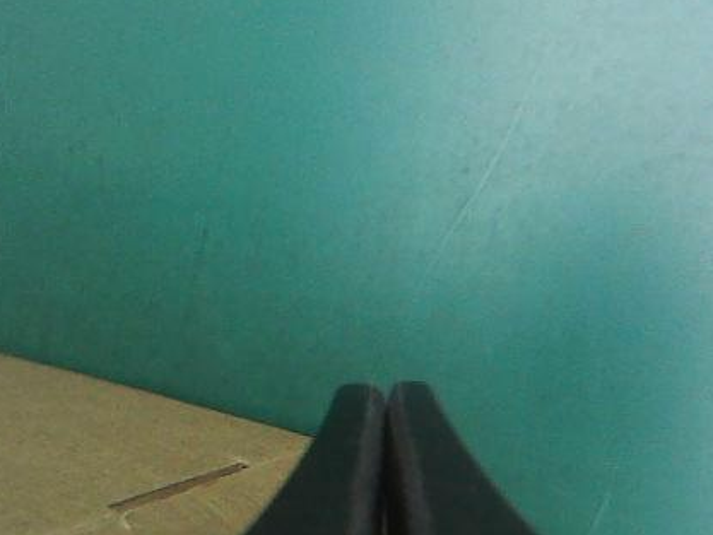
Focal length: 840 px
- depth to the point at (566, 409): 25 cm
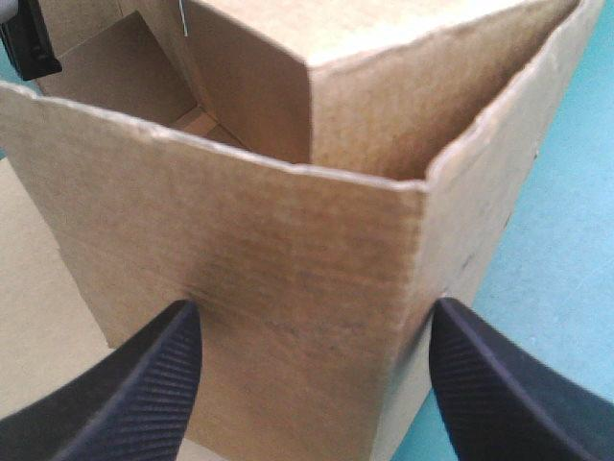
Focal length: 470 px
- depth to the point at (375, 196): 7 cm
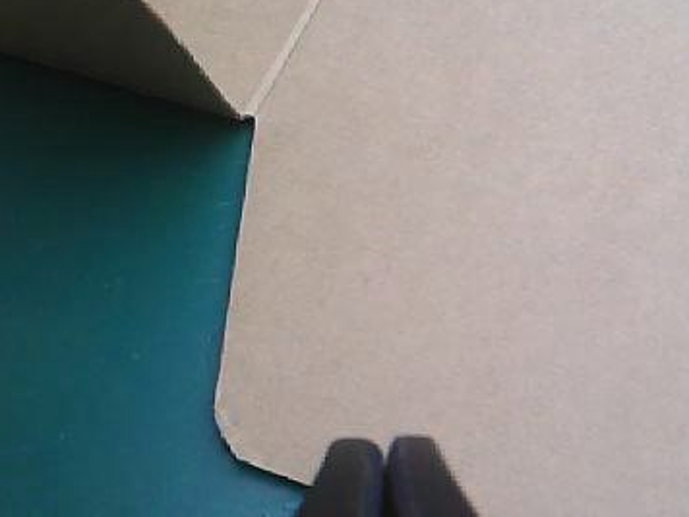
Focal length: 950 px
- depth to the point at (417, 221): 27 cm
